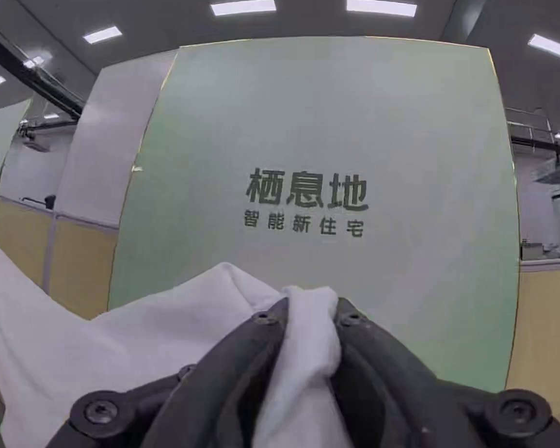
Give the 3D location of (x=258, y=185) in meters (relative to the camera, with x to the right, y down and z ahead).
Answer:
(-0.056, -0.097, 0.710)

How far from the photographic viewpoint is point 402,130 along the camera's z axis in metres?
0.643

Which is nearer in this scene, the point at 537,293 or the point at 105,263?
the point at 537,293

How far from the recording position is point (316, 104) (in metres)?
0.711

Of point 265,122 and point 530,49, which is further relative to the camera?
point 530,49

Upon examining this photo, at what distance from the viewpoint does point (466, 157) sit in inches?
23.27

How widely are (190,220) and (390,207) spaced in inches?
20.51

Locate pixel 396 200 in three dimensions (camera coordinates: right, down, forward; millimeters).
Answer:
(280, -54, 623)

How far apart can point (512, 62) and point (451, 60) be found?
472.9 cm

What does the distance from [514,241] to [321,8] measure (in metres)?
4.653

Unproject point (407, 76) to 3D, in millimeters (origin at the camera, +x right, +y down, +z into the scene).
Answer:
(366, -423, 660)

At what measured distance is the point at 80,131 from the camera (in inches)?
37.87

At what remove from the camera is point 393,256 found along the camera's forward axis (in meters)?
0.604

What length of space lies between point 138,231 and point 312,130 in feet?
1.923

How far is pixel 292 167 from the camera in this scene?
698 mm

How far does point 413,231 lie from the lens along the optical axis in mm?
602

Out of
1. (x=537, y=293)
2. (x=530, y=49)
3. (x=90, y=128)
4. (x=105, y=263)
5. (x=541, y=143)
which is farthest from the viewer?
(x=541, y=143)

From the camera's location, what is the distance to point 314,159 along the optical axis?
687 mm

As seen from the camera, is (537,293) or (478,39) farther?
(478,39)

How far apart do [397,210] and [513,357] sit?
518mm

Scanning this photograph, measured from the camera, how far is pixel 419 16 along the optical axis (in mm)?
3248

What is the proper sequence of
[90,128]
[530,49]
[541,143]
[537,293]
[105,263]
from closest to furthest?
[537,293] < [105,263] < [90,128] < [530,49] < [541,143]

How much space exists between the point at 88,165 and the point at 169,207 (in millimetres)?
481
